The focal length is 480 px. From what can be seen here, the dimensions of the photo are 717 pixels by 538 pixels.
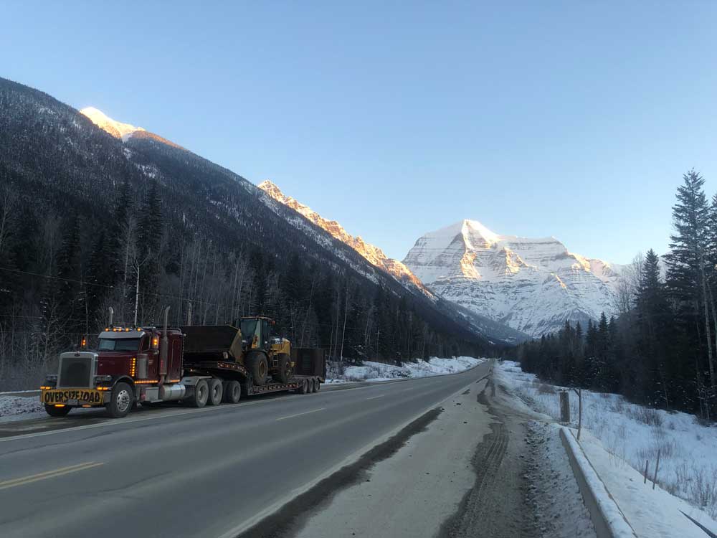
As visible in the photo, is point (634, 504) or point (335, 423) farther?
point (335, 423)

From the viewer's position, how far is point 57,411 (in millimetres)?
14203

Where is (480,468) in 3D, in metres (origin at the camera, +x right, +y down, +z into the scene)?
(2.23, 3.65, 8.86)

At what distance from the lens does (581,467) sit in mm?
7398

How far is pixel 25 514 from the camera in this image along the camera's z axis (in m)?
5.36

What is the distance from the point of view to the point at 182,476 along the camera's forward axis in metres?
7.25

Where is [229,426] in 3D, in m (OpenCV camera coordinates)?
(-3.34, 4.08, 12.53)

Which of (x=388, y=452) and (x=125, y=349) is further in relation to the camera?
(x=125, y=349)

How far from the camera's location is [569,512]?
6.05m

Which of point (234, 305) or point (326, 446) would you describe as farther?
point (234, 305)

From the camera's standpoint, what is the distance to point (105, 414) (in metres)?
14.4

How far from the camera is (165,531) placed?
16.4 feet

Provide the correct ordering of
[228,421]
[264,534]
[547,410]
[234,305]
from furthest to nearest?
1. [234,305]
2. [547,410]
3. [228,421]
4. [264,534]

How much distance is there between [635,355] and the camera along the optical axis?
52219 mm

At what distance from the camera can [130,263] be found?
4347cm

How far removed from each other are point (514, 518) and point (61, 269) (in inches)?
1985

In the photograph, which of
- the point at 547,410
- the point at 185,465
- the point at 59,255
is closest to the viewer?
the point at 185,465

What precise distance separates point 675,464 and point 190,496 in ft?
55.5

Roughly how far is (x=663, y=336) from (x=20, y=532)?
49.0 meters

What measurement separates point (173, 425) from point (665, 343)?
43877 millimetres

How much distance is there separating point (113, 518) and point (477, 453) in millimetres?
7282

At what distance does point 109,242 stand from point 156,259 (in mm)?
4736

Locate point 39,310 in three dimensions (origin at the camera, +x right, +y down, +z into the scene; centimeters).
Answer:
(-2995, 393, 4534)
